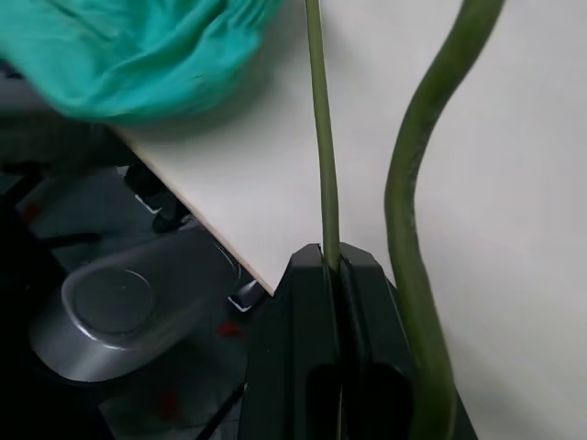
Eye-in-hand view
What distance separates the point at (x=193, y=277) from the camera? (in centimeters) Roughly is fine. About 33 centimeters.
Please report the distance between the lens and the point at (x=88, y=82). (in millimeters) About 138 millimeters.
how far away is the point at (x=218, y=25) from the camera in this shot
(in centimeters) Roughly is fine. About 15 centimeters.
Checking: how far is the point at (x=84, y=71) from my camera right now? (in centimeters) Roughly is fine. About 14 centimeters.
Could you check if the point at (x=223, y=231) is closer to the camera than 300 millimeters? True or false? True.
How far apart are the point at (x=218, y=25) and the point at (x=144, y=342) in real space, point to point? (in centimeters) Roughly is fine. About 23 centimeters.
